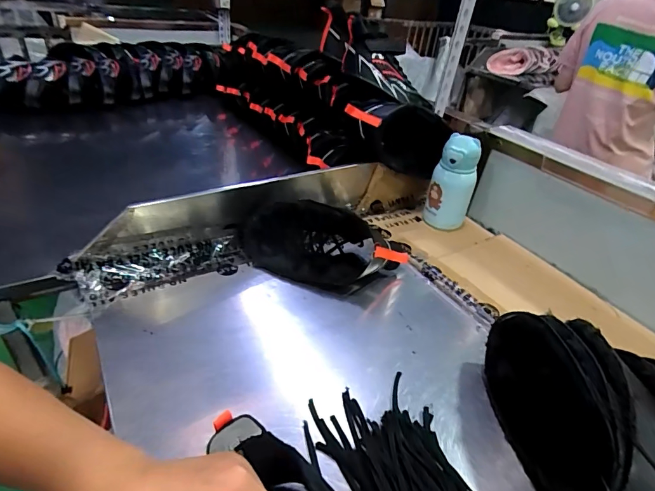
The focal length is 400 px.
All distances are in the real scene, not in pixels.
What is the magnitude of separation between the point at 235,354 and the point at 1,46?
4.976 feet

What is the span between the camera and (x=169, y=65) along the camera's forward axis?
4.002ft

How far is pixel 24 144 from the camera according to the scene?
3.430 feet

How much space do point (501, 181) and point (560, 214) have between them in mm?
121

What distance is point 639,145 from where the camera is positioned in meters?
1.256

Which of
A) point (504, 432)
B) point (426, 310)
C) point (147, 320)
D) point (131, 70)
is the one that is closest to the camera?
point (504, 432)

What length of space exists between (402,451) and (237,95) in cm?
100.1

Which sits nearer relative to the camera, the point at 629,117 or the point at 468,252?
the point at 468,252

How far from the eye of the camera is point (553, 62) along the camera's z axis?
2292mm

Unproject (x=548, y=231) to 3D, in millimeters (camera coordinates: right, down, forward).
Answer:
(390, -24, 716)

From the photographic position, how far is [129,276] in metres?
0.582

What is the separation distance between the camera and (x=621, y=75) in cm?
119.5

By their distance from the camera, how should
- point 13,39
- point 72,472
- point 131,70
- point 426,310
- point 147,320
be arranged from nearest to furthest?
point 72,472 → point 147,320 → point 426,310 → point 131,70 → point 13,39

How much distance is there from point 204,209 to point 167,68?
0.820 meters

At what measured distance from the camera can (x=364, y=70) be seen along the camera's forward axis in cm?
74.9

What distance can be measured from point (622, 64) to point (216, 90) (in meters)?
1.211

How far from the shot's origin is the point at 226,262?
635 mm

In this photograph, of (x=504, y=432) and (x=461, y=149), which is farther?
(x=461, y=149)

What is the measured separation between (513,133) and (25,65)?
121.0 centimetres

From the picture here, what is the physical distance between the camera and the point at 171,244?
2.012 feet

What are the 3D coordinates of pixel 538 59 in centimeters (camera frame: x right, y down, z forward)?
(122.2, -107.9, 235.2)

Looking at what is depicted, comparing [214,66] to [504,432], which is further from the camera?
[214,66]

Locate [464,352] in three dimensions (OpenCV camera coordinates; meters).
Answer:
(0.178, 0.140, 0.527)
